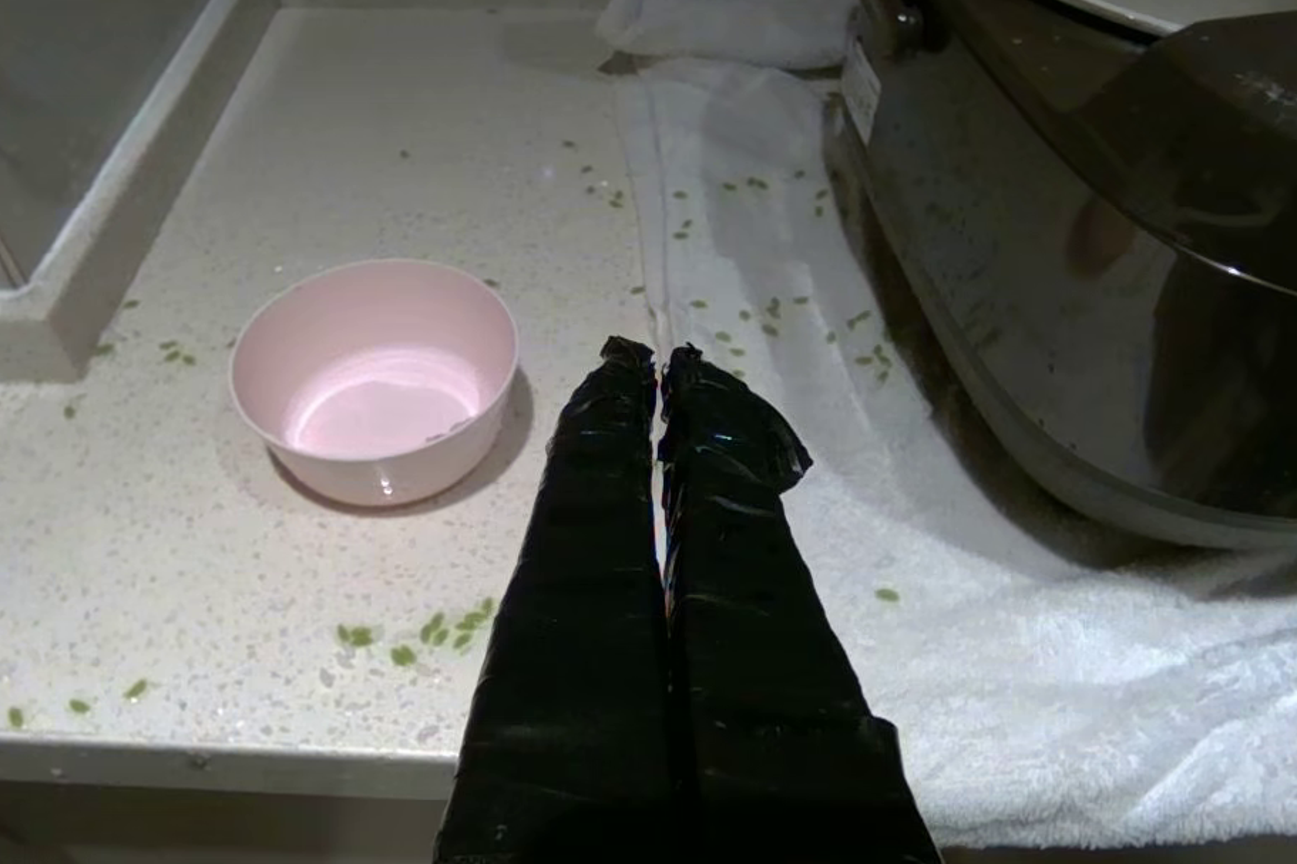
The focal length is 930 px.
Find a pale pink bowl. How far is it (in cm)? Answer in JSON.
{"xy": [376, 356], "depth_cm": 44.6}
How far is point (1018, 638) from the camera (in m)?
0.340
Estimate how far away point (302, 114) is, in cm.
59.1
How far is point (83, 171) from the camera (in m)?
0.477
